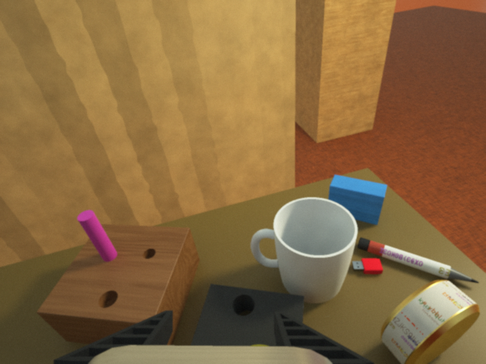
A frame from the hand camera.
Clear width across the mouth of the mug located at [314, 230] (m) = 0.08
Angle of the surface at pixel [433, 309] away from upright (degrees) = 73
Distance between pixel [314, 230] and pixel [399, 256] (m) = 0.11
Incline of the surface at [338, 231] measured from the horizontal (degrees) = 87
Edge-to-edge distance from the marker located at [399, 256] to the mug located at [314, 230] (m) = 0.04
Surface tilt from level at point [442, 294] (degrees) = 6
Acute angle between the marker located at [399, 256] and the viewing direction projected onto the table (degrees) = 54
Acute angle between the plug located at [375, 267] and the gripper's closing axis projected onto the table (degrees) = 4
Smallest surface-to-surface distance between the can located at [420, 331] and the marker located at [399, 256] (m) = 0.05
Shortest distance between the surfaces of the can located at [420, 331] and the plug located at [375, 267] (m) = 0.06
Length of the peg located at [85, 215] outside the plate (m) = 0.07
